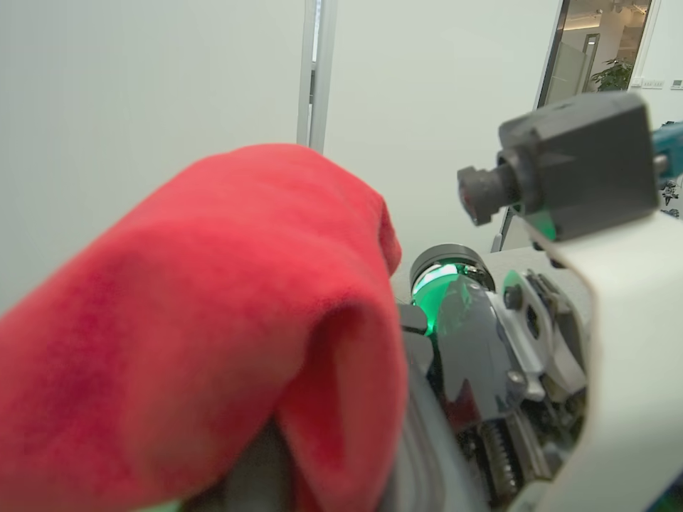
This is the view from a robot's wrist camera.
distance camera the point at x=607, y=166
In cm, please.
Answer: 8.1
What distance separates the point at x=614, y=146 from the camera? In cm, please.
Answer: 7.9
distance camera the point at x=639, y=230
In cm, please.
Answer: 8.2
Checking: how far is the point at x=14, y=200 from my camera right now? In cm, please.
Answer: 55.5
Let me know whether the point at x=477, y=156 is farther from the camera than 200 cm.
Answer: No.
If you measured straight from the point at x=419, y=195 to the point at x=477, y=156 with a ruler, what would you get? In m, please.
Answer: 0.295
